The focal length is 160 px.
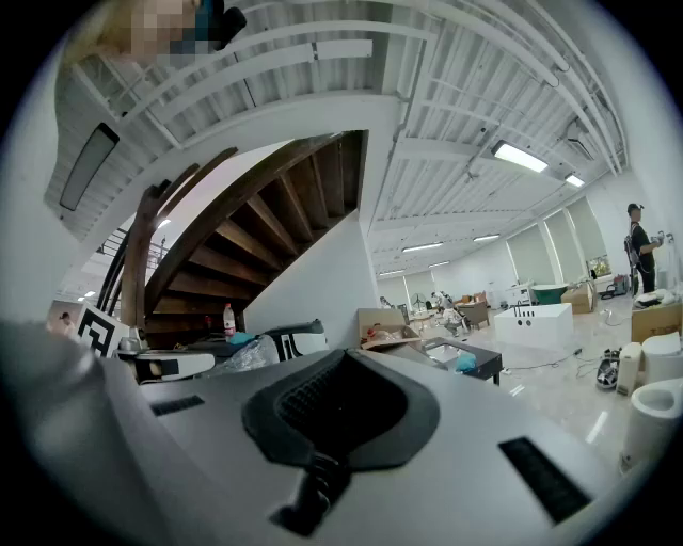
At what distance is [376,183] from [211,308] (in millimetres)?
2171

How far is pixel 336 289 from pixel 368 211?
3.662 ft

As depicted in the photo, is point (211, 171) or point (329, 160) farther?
point (329, 160)

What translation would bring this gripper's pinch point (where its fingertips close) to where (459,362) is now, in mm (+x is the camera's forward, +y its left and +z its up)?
(808, -811, -582)

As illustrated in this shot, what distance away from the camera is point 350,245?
2.114m

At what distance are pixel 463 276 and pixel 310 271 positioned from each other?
4.941 m

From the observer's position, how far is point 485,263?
4090 millimetres

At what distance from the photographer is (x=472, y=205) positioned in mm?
2601

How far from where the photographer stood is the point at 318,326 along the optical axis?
60.74 inches

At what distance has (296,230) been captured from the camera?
1673 mm

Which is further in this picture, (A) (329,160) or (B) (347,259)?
(B) (347,259)

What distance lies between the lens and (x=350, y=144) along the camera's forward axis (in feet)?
3.869

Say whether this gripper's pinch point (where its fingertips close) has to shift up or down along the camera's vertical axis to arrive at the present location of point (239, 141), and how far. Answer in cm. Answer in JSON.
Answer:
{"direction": "up", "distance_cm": 94.7}

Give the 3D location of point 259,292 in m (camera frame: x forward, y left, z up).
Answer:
(1.900, 1.100, -0.256)

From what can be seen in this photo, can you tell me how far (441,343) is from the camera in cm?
157.9

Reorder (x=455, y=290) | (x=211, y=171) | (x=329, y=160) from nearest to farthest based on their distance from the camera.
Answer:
(x=211, y=171), (x=329, y=160), (x=455, y=290)

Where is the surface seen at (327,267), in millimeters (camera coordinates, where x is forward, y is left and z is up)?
(2032, 241, 72)

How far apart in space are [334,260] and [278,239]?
31.65 inches

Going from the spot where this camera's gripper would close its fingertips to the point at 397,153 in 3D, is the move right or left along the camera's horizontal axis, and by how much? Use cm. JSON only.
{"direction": "right", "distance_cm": 44.9}

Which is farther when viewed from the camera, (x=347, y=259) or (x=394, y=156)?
(x=347, y=259)

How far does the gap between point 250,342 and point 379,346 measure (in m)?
0.799

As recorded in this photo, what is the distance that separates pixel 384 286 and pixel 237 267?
439.1 cm

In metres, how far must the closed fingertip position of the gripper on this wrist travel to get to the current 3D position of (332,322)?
1.904

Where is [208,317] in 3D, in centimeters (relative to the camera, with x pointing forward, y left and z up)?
(120.9, 128.7, -41.8)

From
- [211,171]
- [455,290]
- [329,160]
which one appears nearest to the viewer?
[211,171]

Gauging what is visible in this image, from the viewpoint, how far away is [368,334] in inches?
53.97

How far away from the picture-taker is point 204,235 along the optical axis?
767 mm
